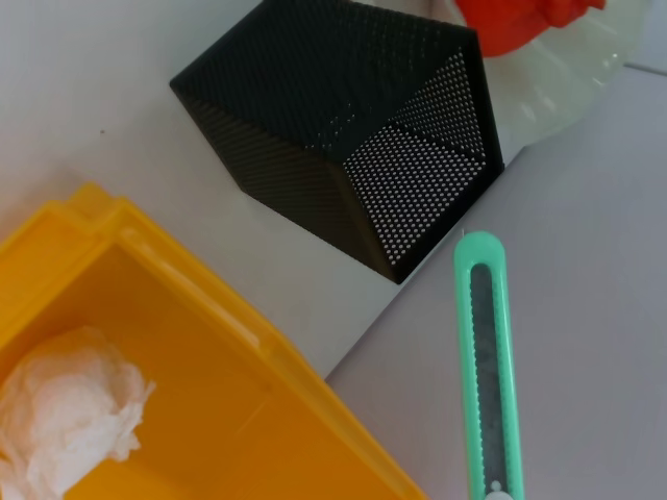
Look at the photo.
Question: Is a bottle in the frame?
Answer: No.

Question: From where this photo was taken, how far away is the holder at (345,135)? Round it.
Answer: Approximately 21 cm.

